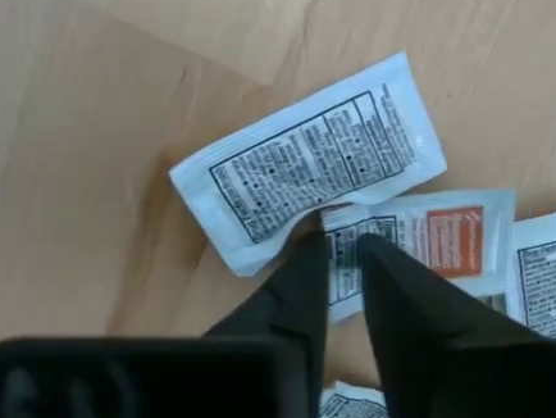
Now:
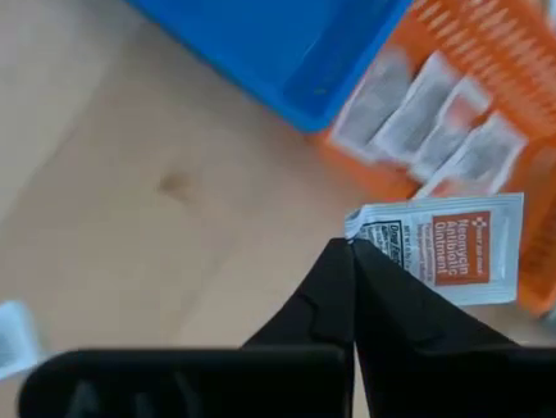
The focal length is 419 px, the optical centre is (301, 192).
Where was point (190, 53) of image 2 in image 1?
out of view
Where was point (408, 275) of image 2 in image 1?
on the gripper
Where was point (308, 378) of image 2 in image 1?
on the gripper
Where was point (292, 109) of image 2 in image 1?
out of view
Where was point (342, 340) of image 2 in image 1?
on the gripper
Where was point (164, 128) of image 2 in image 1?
out of view
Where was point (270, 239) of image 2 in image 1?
out of view
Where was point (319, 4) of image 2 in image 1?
out of view
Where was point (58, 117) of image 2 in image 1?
out of view
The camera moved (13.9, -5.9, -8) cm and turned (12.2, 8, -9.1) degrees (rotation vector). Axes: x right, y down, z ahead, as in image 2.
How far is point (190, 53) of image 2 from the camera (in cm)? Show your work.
Same point in image 1: out of view, so can't triangulate
Estimated depth: about 19.7 cm
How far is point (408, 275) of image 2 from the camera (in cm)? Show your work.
Same point in image 1: it moves with the camera, so can't triangulate
Estimated depth: about 8.2 cm
